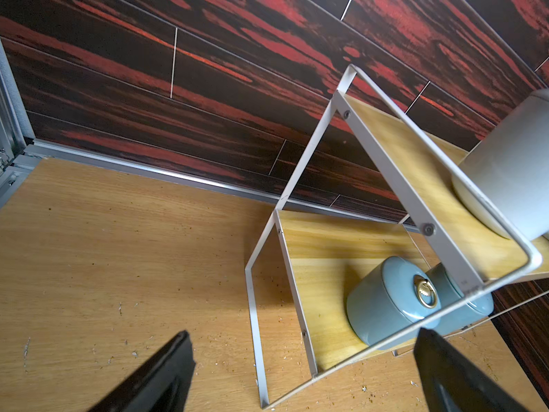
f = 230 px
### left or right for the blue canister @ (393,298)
Right.

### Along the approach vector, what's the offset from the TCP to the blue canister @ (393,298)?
Approximately 4 inches.

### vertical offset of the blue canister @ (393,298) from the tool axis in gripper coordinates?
3 inches down.

